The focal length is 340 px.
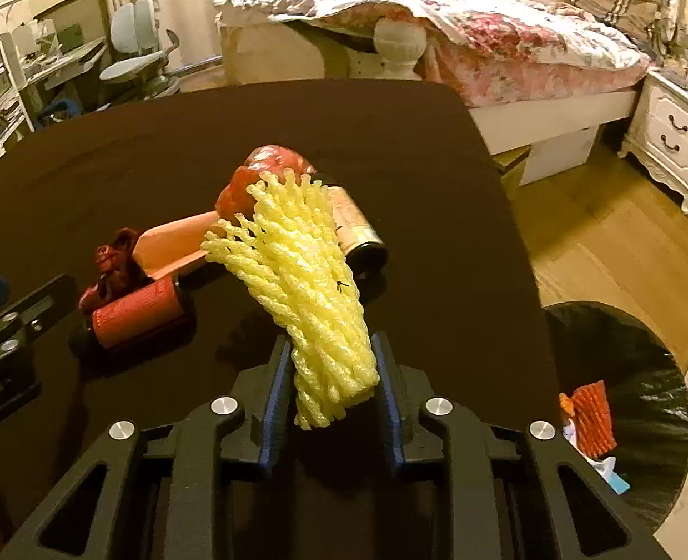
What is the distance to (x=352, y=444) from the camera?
12.2 cm

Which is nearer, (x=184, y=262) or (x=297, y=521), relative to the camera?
(x=297, y=521)

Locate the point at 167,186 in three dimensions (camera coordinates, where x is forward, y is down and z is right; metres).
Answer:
(0.230, -0.070, -0.135)

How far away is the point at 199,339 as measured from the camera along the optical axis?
0.497 feet

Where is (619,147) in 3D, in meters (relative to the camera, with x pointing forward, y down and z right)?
(1.323, -0.692, 1.535)

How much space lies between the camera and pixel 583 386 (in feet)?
1.013

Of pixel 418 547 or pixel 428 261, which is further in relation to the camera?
pixel 428 261

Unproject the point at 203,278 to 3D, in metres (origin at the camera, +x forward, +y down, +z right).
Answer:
(0.174, 0.000, -0.076)

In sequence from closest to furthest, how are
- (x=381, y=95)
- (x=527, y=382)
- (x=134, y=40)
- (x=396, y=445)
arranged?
(x=396, y=445), (x=527, y=382), (x=381, y=95), (x=134, y=40)

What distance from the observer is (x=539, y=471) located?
0.176ft

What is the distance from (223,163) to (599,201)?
4.805ft

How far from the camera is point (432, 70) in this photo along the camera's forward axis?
52.1 centimetres

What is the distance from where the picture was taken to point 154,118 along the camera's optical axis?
0.321 meters

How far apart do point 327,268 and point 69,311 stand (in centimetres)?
12.5

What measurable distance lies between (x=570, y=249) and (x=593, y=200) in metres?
0.381

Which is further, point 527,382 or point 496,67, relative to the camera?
point 496,67

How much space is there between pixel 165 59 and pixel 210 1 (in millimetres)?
739

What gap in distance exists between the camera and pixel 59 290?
0.116m

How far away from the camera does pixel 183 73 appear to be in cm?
211.6

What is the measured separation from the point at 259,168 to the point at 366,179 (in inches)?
3.24

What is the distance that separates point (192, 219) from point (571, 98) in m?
1.202

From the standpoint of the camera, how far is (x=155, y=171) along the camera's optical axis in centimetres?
24.5

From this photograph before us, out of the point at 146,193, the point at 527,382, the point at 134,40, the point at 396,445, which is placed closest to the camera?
the point at 396,445
